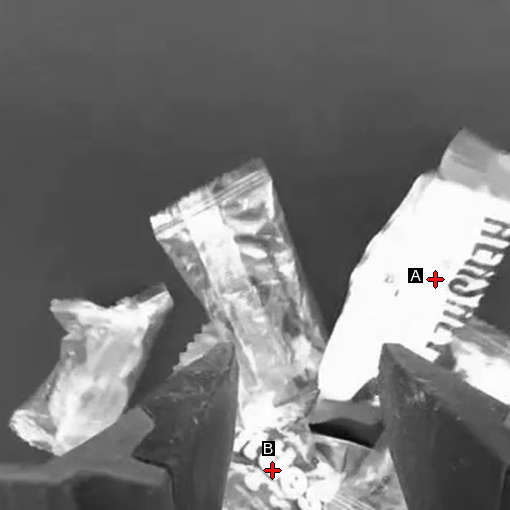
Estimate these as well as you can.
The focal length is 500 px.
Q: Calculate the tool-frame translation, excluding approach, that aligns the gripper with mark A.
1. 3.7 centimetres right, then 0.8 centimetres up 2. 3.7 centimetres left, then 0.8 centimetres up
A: 1
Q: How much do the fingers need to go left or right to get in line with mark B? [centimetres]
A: 0.9 centimetres left.
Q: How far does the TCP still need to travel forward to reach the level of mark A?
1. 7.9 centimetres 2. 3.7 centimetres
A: 2
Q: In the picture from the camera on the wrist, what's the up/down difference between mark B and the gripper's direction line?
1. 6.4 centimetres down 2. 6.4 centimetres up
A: 1
